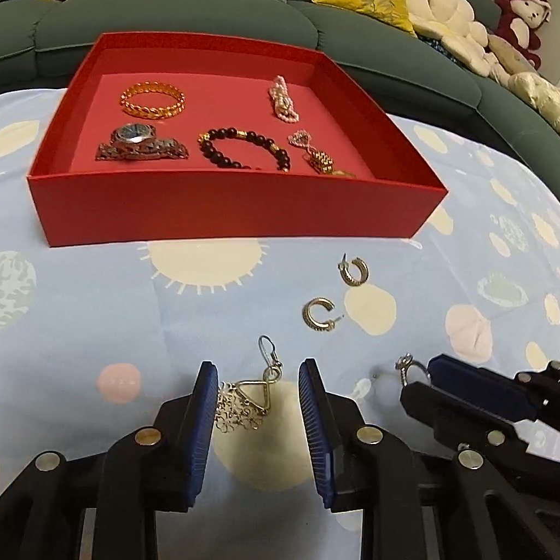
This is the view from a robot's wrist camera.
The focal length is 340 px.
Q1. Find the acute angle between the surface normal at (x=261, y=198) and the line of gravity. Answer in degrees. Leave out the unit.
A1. 87

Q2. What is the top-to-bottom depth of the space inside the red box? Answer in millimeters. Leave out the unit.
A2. 47

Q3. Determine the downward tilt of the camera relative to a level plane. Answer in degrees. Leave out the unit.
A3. 52

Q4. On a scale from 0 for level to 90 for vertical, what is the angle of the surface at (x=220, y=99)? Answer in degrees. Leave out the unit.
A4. 1

